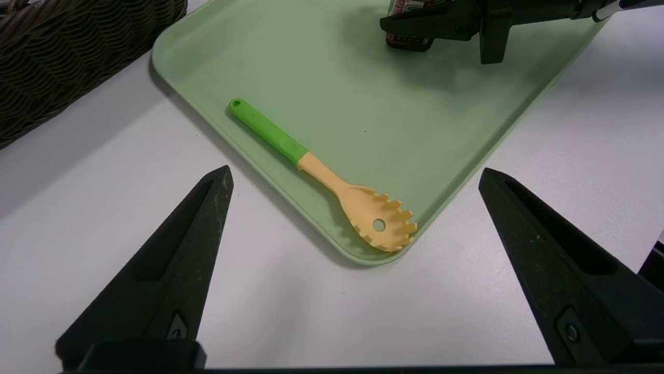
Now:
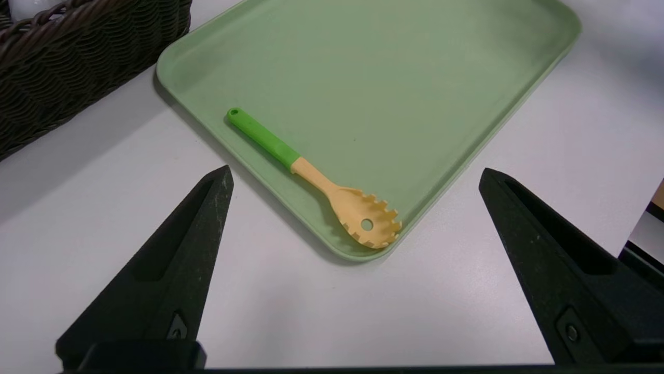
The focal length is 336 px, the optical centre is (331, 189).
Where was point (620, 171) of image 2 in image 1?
[650, 166]
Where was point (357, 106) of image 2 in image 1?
[368, 96]
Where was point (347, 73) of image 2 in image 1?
[357, 59]
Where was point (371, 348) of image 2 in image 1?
[383, 357]
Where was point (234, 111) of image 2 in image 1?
[236, 102]
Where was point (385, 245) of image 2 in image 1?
[398, 249]
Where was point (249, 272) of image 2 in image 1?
[255, 276]
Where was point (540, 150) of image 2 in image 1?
[563, 144]
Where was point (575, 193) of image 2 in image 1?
[600, 190]
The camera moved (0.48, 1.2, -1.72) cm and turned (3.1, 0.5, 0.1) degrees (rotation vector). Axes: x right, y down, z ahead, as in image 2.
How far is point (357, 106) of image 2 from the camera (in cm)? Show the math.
Same point in image 1: (368, 96)
Lens distortion: small
With the camera's turn undone = (368, 96) rotated by (-3.1, -0.5, -0.1) degrees = (364, 115)
Disparity in y = 115 - 106 = 9 px, too small to triangulate
Estimated depth ≈ 31.0 cm
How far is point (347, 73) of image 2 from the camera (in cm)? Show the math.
Same point in image 1: (357, 59)
Lens distortion: small
With the camera's turn undone = (357, 59) rotated by (-3.1, -0.5, -0.1) degrees = (353, 80)
Disparity in y = 80 - 73 = 7 px, too small to triangulate
Estimated depth ≈ 32.4 cm
